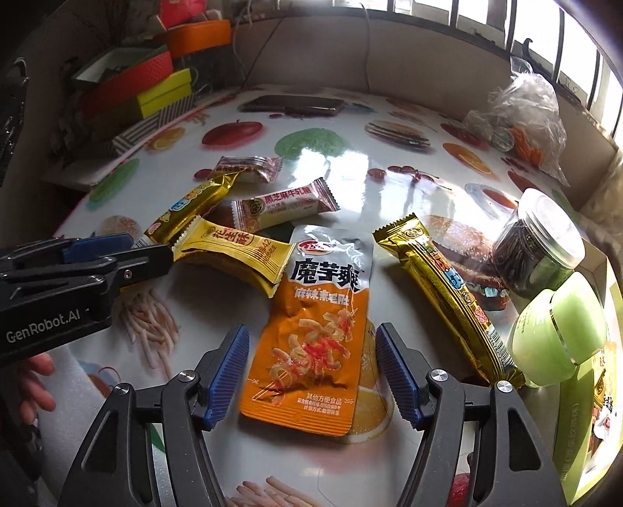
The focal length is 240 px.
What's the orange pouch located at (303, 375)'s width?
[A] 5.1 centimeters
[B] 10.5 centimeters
A
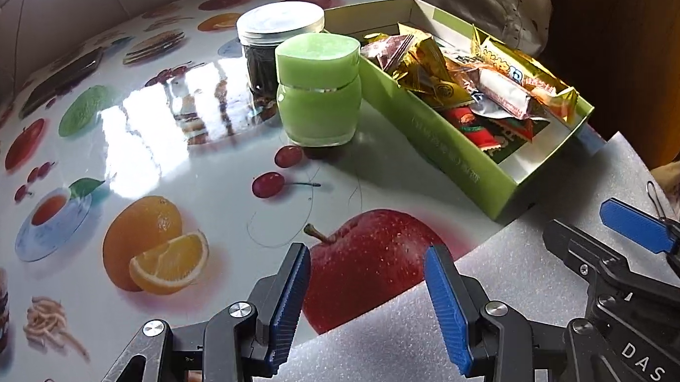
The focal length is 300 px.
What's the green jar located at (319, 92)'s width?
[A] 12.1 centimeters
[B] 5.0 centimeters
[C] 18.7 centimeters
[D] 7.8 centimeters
B
